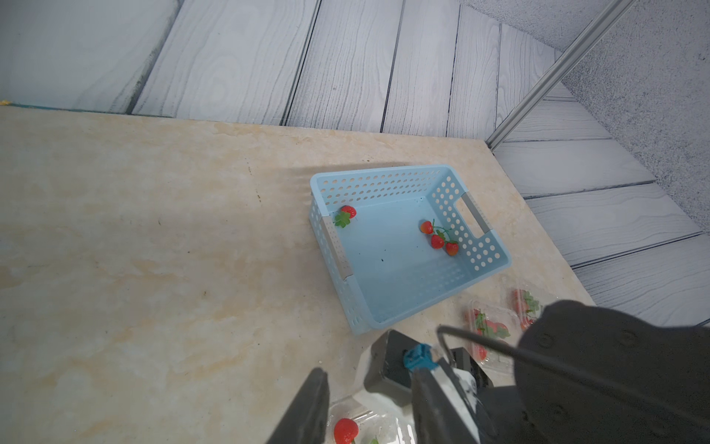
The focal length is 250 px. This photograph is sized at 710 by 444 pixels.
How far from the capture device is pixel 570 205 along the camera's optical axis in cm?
65.6

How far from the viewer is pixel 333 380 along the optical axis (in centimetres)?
30.2

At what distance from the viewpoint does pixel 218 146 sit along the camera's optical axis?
39.6cm

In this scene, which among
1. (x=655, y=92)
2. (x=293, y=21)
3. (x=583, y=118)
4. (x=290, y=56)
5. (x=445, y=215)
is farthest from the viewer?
(x=583, y=118)

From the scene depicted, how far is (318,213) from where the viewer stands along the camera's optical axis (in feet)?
1.063

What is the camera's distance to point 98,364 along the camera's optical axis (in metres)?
0.234

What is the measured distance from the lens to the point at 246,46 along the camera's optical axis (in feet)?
1.214

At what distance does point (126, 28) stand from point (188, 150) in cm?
14.0

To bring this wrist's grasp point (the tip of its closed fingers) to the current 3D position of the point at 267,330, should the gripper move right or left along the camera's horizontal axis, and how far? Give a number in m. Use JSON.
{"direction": "left", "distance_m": 0.114}

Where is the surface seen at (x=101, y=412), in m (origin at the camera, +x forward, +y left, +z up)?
(0.220, 0.231, -0.150)

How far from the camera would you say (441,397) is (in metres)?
0.076

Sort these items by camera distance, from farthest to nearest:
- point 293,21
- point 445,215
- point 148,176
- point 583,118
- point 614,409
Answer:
point 583,118
point 445,215
point 293,21
point 148,176
point 614,409

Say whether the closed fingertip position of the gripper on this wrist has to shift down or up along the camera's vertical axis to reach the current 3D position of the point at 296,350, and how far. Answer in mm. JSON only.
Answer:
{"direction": "down", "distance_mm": 85}

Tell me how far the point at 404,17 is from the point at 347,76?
0.439 ft

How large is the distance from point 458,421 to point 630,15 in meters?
0.890

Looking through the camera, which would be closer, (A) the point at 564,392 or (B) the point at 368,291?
(A) the point at 564,392

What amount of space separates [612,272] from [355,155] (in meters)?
0.665

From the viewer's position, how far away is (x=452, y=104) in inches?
24.88

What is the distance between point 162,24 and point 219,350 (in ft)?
1.262

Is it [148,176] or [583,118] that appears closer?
[148,176]

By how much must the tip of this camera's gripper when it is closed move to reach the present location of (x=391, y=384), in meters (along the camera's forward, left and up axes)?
(0.054, -0.018, -0.036)

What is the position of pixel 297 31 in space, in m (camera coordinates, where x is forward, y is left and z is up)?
(0.384, 0.098, 0.289)

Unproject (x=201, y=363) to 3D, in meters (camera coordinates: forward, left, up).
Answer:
(0.262, 0.169, -0.131)

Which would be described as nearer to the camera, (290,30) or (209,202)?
(209,202)

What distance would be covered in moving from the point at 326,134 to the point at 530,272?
0.522 metres

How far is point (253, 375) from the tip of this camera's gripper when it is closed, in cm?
23.7

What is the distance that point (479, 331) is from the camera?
392 millimetres
